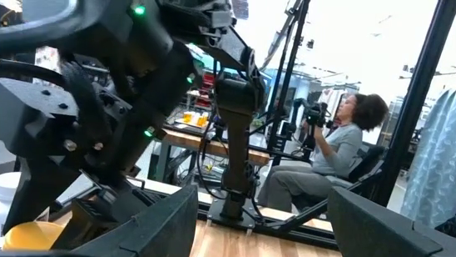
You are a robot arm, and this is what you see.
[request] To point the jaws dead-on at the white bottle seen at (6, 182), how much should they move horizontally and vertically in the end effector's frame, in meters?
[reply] Move the gripper 0.298 meters to the left and 0.088 meters down.
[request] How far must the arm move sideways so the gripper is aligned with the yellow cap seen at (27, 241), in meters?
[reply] 0.192 meters to the left.
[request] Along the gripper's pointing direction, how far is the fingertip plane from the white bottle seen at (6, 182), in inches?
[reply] 7.6 inches in the pointing direction.
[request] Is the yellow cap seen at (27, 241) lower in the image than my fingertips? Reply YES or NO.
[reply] YES.
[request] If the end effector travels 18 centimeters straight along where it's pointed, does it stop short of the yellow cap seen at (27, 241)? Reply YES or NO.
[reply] NO
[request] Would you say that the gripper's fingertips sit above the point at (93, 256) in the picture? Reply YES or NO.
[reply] YES.
